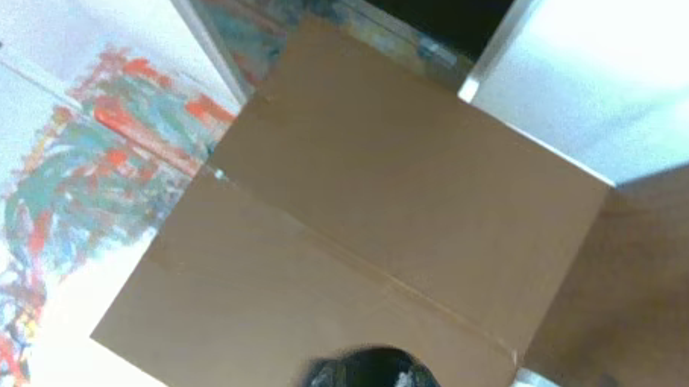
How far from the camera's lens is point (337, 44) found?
1.056m

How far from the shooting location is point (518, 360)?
0.943 metres

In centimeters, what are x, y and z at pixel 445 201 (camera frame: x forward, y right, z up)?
(99.4, 20.7, -1.6)

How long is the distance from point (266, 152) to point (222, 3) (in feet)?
6.022

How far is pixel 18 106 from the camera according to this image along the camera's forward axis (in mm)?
2564

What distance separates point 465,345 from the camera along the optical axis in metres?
0.952

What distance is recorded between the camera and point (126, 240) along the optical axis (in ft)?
8.135

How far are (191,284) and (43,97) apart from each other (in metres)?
2.105

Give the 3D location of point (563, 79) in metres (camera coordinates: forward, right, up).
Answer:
(0.759, 0.347, 0.180)

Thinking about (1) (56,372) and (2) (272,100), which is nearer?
(2) (272,100)

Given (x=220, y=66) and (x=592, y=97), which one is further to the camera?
(x=220, y=66)

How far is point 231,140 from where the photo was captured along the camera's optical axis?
3.383 feet

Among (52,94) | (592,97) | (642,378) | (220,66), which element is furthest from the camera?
(52,94)

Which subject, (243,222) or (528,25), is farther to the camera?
(243,222)

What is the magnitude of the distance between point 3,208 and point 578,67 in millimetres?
2695

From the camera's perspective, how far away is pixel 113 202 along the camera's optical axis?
8.226ft

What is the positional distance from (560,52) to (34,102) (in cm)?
264.6

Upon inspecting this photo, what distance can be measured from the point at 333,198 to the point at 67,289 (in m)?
2.005

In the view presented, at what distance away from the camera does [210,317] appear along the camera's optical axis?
3.158ft

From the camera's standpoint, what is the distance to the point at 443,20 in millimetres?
1015

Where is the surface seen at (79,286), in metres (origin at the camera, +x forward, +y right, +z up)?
(2.451, -1.272, -0.449)

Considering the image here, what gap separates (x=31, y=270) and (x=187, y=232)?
1.913 m

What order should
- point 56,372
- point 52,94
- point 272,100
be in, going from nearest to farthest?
point 272,100 < point 56,372 < point 52,94
